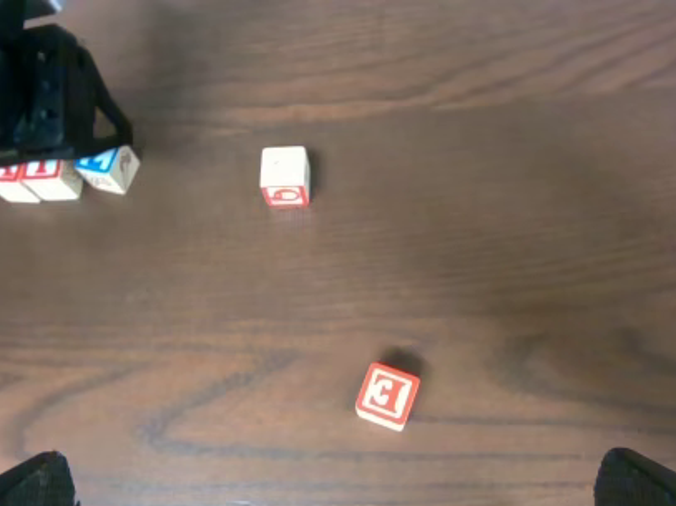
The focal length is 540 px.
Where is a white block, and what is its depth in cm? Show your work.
Position in the image: (108, 168)
Opposite edges: (87, 180), (138, 166)
Size in pixels = sqrt((138 - 87)^2 + (180 - 166)^2) = 53 px
True size: about 3.8 cm
Depth = focal length * true size / size in pixels = 540 * 3.8 / 53 = 38.7 cm
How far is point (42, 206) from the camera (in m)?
0.41
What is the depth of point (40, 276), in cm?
39.4
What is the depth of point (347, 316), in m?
0.36
